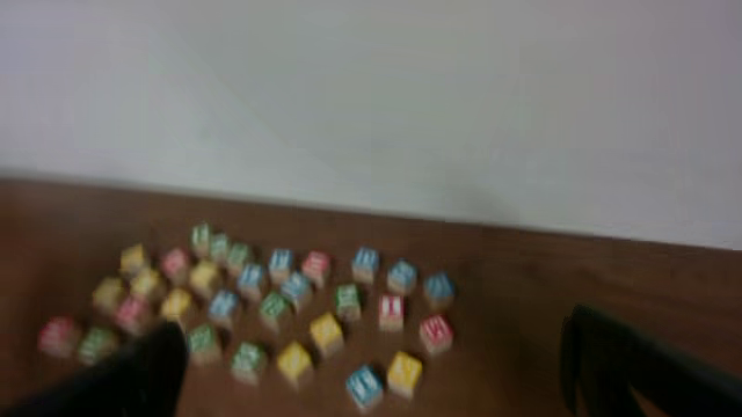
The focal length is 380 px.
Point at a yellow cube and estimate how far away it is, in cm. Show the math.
Pixel: (326, 330)
Opposite edges: (318, 319), (337, 350)
Span in pixels = √((337 − 318)² + (350 − 319)²) = 36 px
True span ≈ 4.6 cm
Depth = focal length × true span / span in pixels = 380 × 4.6 / 36 = 48.6 cm
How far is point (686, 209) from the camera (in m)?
0.502
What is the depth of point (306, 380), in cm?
44.6
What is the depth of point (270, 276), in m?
0.560
